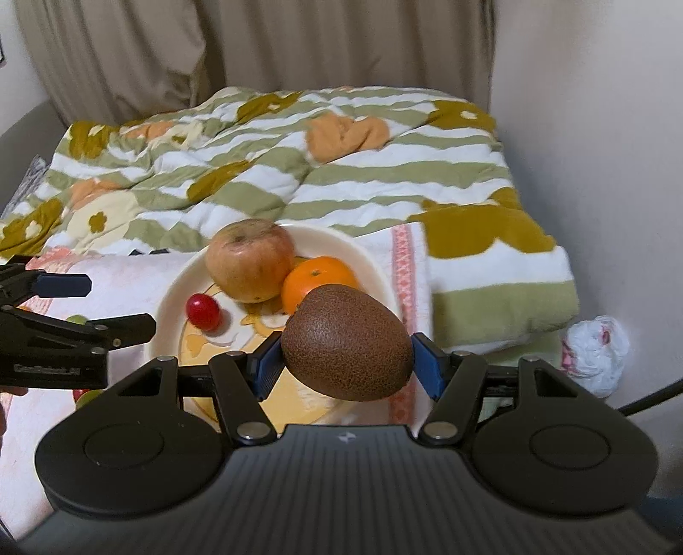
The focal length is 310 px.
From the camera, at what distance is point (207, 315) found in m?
0.237

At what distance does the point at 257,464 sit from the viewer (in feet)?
0.153

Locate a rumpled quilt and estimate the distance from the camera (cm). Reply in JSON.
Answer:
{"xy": [299, 171], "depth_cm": 71.1}

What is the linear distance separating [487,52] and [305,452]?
128.2cm

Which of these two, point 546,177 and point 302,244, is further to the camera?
point 546,177

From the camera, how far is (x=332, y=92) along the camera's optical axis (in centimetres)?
103.9

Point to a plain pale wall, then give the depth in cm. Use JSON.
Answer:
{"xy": [598, 128], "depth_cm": 45.2}

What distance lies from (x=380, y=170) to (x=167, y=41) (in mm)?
1058

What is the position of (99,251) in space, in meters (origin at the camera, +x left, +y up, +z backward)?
(0.625, 0.029, -0.633)

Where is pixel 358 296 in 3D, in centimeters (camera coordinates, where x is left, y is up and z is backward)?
(-0.5, -1.4, -13.1)

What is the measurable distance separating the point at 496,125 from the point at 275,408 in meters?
1.180

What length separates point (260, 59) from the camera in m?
1.112

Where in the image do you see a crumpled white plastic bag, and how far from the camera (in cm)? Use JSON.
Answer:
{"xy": [596, 352], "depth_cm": 43.9}

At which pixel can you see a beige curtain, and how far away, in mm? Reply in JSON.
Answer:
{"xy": [299, 43], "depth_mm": 1057}

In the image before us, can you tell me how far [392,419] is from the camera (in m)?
0.191

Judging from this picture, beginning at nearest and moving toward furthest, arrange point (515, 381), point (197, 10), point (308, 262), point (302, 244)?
point (515, 381)
point (308, 262)
point (302, 244)
point (197, 10)

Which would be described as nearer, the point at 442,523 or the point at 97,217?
the point at 442,523

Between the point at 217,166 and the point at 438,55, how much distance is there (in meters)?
0.967

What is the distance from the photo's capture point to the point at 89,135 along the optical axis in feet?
2.794

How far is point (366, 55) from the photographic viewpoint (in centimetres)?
108.6

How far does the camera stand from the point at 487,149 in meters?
0.686
